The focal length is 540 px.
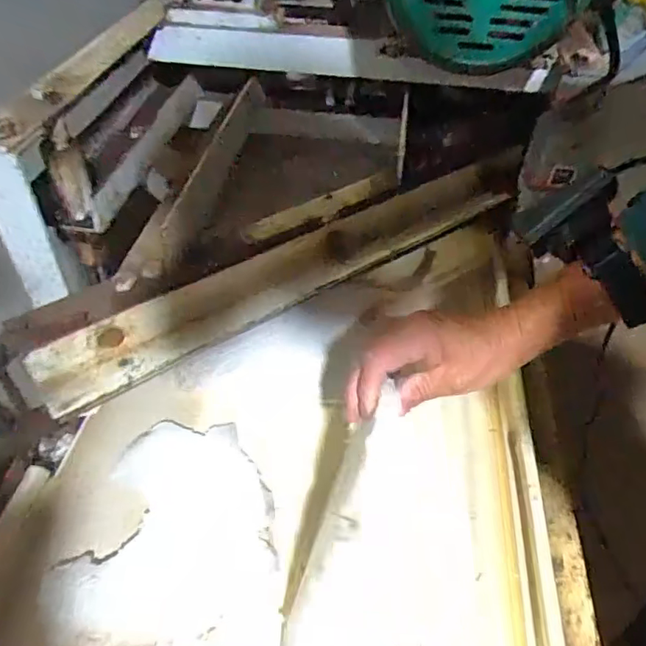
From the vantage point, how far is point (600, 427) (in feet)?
1.678

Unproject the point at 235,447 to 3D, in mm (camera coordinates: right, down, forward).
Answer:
(-77, 110, 477)

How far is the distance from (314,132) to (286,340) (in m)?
0.310

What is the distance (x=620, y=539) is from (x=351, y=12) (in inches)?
26.57

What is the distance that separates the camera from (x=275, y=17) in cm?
57.7

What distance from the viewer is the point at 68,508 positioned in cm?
44.6

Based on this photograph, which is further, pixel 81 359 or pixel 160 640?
pixel 81 359

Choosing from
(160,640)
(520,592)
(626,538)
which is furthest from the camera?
(626,538)

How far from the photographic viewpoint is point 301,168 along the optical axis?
2.534ft

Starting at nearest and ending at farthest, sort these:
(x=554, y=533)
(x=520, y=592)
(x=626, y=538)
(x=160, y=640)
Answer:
1. (x=160, y=640)
2. (x=520, y=592)
3. (x=554, y=533)
4. (x=626, y=538)

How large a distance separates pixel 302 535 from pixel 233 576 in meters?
0.063

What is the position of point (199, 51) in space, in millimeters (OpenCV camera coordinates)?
(-134, -296, 590)

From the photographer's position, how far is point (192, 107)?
0.667m

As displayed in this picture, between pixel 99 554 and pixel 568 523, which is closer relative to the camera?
pixel 99 554

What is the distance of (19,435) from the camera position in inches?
17.73

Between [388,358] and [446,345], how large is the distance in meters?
0.040

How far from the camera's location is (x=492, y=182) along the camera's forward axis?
593mm

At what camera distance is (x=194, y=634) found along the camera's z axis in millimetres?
371

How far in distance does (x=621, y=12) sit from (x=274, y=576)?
1.758 ft

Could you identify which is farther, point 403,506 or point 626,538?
point 626,538

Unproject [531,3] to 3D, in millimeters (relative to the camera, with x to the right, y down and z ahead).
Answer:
(156, -240, 406)

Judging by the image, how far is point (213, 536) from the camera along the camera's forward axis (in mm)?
421

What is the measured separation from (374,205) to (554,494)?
0.313m
